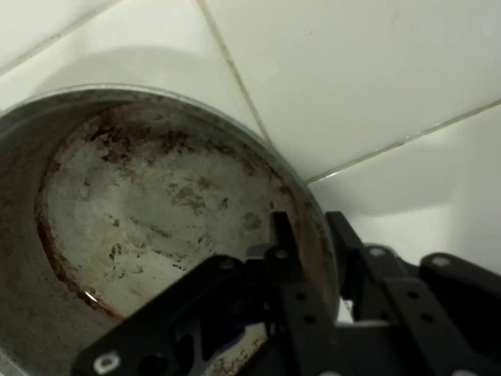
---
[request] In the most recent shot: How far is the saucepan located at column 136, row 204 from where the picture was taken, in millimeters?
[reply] About 191 millimetres.
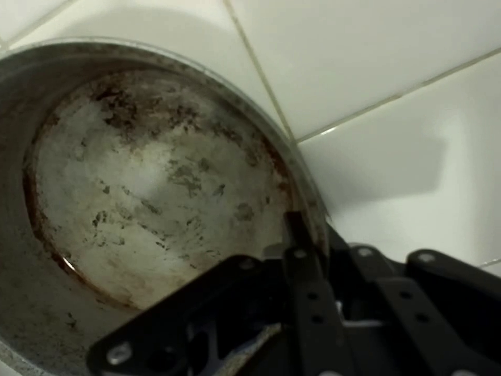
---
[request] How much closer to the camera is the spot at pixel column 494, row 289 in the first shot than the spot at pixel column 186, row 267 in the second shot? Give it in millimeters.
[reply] 105 millimetres.
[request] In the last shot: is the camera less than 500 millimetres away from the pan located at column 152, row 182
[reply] Yes.
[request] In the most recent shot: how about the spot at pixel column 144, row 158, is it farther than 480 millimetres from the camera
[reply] No.
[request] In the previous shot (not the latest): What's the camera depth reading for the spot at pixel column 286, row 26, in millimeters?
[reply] About 163 millimetres.
